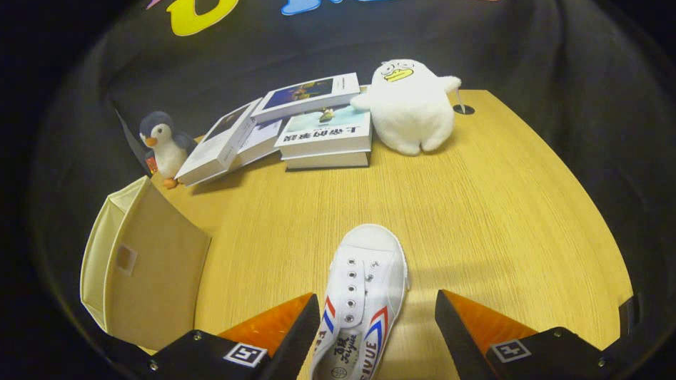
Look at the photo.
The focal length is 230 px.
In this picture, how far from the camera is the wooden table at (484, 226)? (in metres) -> Roughly 0.266 m.
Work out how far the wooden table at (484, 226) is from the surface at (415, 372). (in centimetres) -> That's roughly 23.3 cm.
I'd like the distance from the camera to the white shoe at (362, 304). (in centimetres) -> 19.7 cm.
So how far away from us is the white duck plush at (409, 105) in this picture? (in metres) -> 0.335 m, roughly.
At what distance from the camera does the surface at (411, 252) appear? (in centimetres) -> Roughly 27.5 cm from the viewpoint.
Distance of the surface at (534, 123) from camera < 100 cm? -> yes
